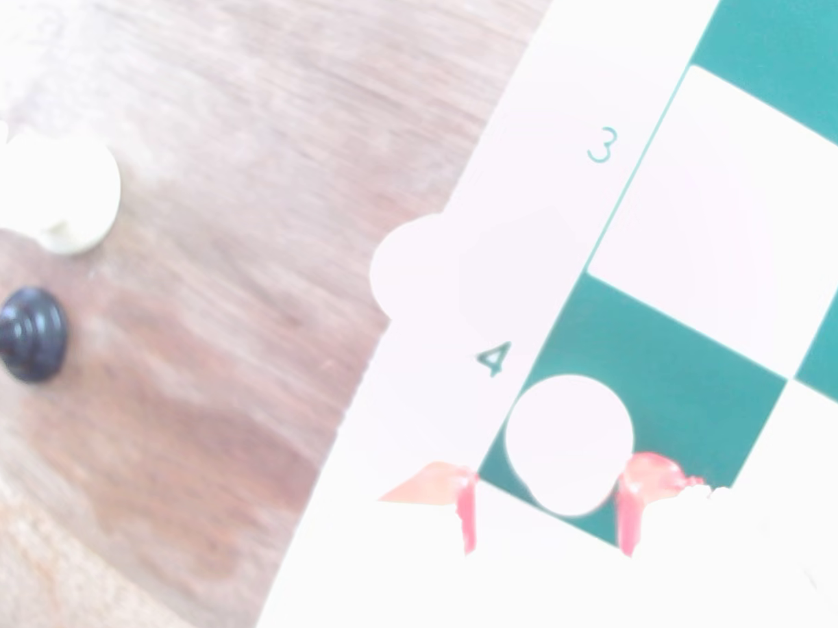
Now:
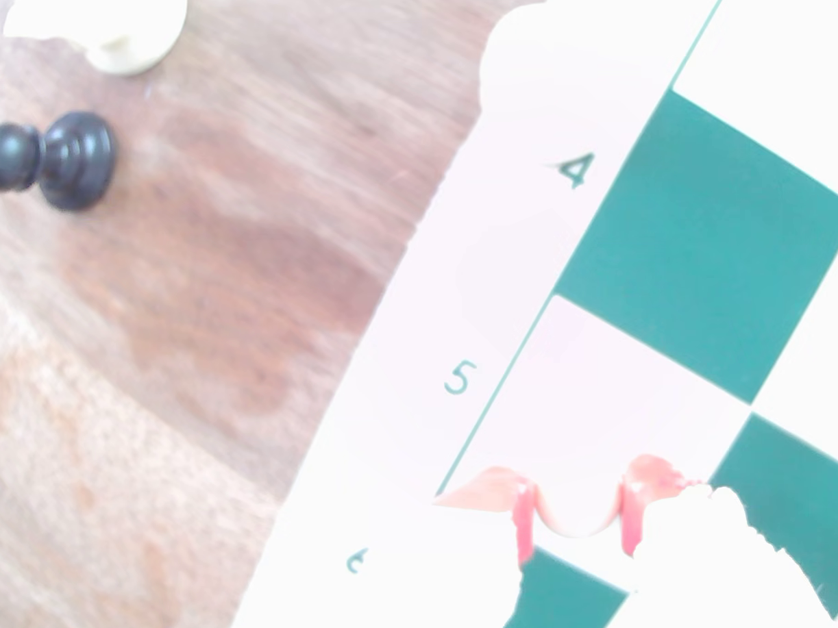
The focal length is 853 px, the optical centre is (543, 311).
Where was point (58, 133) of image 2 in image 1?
[11, 311]
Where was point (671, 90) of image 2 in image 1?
[585, 273]
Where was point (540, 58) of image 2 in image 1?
[428, 274]
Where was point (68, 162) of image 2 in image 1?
[22, 340]
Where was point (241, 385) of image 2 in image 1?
[195, 554]
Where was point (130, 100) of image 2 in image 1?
[76, 279]
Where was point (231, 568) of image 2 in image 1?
out of view
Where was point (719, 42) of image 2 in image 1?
[635, 217]
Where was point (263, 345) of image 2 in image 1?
[212, 519]
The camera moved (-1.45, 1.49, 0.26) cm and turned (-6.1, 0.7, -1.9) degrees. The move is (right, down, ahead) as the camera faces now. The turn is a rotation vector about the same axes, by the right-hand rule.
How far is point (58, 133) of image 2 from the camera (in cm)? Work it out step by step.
Same point in image 1: (11, 311)
Lens distortion: too large to triangulate
Depth by eye ≈ 12.5 cm
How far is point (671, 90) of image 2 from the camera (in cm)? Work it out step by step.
Same point in image 1: (585, 273)
Lens distortion: too large to triangulate
Depth by eye ≈ 12.8 cm
